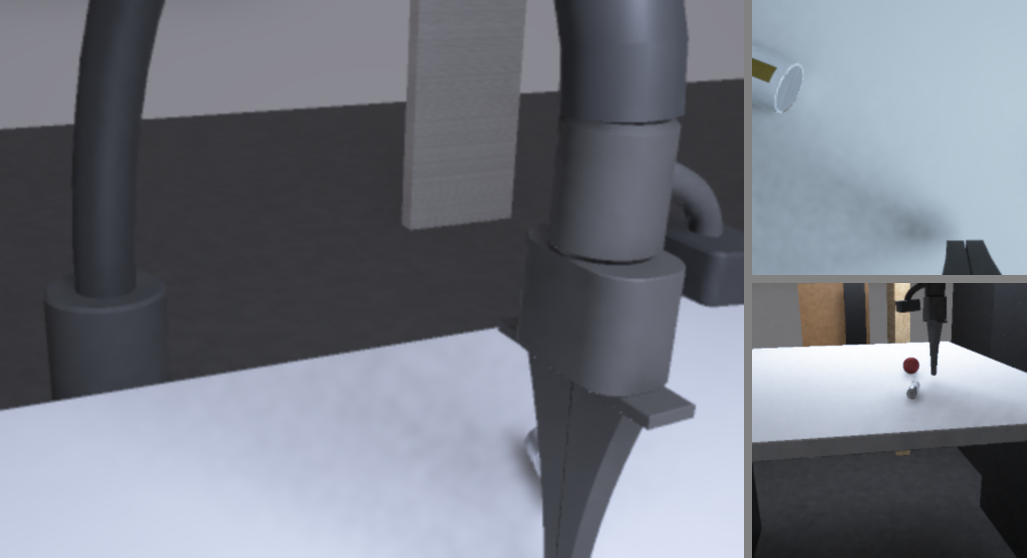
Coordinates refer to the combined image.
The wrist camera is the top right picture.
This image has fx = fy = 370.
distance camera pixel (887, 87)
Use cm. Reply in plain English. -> In camera coordinates, pixel (887, 87) has a depth of 15.4 cm.
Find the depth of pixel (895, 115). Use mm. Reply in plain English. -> Pixel (895, 115) lies at roughly 155 mm from the camera.
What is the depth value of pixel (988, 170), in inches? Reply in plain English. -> Pixel (988, 170) lies at roughly 6.0 in from the camera.
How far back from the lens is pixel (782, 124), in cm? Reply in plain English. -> From the viewpoint of this photo, pixel (782, 124) is 16.3 cm away.
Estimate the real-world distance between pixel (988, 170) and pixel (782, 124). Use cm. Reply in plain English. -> The Euclidean distance from pixel (988, 170) to pixel (782, 124) measures 9.0 cm.
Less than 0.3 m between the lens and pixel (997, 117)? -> yep
